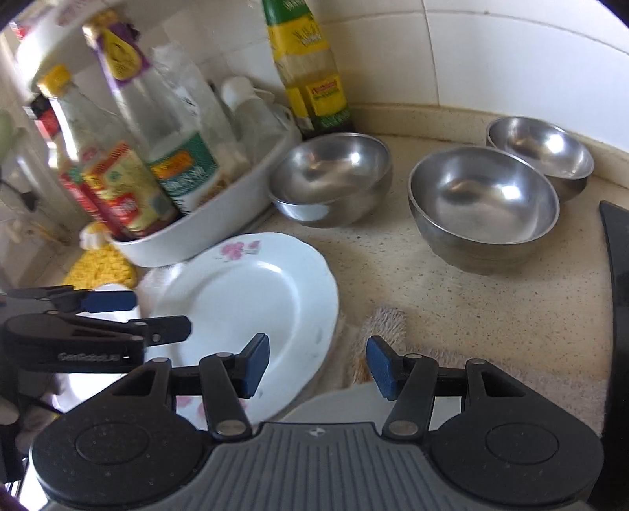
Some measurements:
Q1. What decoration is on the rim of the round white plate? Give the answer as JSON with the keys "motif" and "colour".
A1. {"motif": "flowers", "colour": "pink"}

Q2. Let me know the depth of the point at (189, 333). Reply in plain English.
A2. I'd say 0.217 m.

Q3. how far past the point at (525, 196) is the white tray at pixel (205, 228), depth-wise
Reply in plain English.
A3. Estimated 0.092 m.

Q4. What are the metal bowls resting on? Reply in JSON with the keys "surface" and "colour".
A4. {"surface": "countertop", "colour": "beige"}

Q5. How far away from the viewer does the pink flower at pixel (233, 251) sit? Reply in plain English.
A5. That's 0.266 m.

Q6. In this image, which is closer: the spot at pixel (397, 334) or the yellow-labelled bottle at pixel (311, 67)? Reply in plain English.
A6. Should be the spot at pixel (397, 334).

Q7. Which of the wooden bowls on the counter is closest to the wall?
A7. The bowls on the counter are shiny metal, not wooden.

